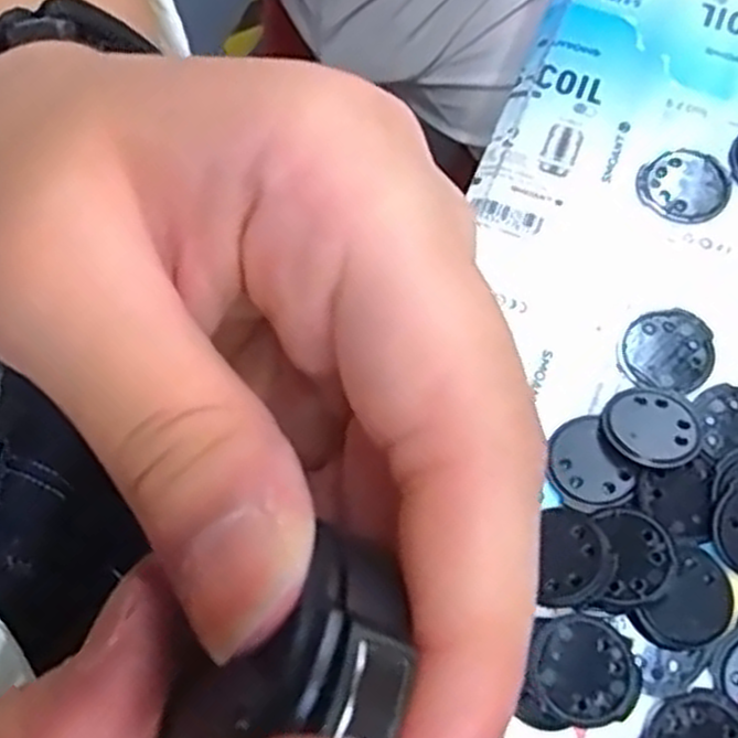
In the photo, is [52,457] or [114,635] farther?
[52,457]

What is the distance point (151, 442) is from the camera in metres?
0.087

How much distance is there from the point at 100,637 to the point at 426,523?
0.127ft

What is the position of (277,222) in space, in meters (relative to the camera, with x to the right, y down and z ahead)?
(-0.009, -0.015, 0.090)

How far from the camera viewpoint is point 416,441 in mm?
81

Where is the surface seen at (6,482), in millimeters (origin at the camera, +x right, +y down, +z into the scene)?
(-133, 42, 314)

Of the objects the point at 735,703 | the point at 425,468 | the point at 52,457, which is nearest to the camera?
the point at 425,468

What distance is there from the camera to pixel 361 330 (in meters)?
0.086

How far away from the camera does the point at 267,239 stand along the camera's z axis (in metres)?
0.091

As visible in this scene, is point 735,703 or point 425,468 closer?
point 425,468

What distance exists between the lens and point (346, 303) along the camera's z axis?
0.284ft

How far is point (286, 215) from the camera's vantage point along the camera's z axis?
0.089 m

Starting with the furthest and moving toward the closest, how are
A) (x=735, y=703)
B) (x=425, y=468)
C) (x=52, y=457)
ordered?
(x=52, y=457), (x=735, y=703), (x=425, y=468)

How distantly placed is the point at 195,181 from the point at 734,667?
21.2 centimetres

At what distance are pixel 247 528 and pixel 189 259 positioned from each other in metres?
0.034

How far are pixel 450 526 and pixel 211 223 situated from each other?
43mm

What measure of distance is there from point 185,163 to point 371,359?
3.0cm

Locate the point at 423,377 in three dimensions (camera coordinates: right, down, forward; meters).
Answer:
(0.005, 0.001, 0.081)

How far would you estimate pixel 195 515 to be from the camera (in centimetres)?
8.3

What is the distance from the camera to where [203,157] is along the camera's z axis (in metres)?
0.093

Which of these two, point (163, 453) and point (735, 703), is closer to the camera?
point (163, 453)

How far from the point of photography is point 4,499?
1.026ft

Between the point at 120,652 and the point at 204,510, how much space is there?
2.1cm
